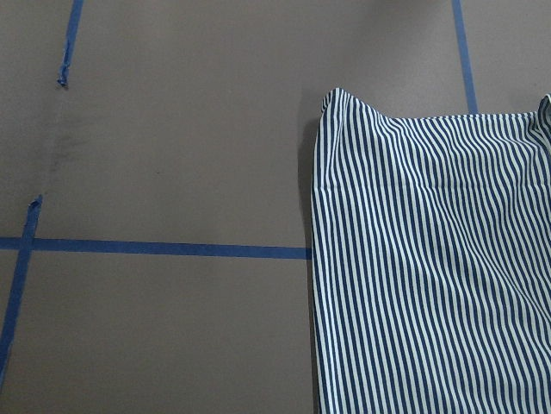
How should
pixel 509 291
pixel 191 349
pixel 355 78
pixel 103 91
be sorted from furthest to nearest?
pixel 355 78
pixel 103 91
pixel 509 291
pixel 191 349

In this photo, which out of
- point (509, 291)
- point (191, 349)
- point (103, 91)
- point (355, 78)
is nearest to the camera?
point (191, 349)

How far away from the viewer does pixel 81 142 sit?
356mm

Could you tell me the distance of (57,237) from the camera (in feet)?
1.083

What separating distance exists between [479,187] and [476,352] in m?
0.146

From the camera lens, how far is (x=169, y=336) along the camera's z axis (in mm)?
314

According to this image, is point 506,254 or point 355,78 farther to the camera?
point 355,78

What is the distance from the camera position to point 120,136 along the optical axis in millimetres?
361

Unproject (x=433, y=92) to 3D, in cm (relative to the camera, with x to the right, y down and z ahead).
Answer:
(15.8, -11.7, 40.2)

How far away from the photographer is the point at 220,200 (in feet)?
1.150

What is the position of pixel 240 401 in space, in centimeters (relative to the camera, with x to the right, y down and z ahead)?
(-2.7, 14.6, 30.4)

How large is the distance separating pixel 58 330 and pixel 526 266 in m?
0.389

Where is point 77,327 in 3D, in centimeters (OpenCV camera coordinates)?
(-15.5, 9.2, 31.1)

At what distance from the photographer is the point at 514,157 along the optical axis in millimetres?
377

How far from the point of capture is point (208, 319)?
0.320m

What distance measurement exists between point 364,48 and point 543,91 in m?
0.192

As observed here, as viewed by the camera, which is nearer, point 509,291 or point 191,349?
point 191,349

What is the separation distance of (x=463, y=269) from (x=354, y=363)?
12.4cm

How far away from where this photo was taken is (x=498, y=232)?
0.358m

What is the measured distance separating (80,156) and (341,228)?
237 mm

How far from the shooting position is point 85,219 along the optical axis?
13.24 inches

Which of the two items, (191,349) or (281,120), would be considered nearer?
(191,349)

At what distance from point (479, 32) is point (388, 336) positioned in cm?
33.7
